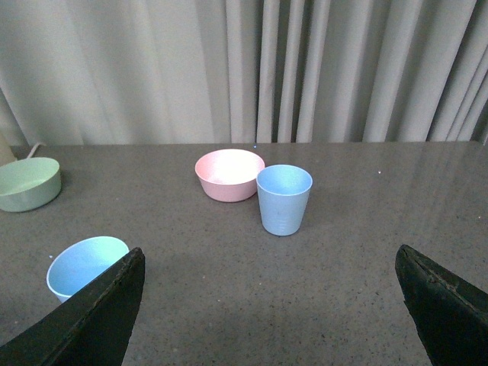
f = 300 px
The blue cup at (284,184) is positioned to the gripper's right.
Looking down the gripper's axis, the fingertips are behind the blue cup at (284,184) by 324 millimeters.
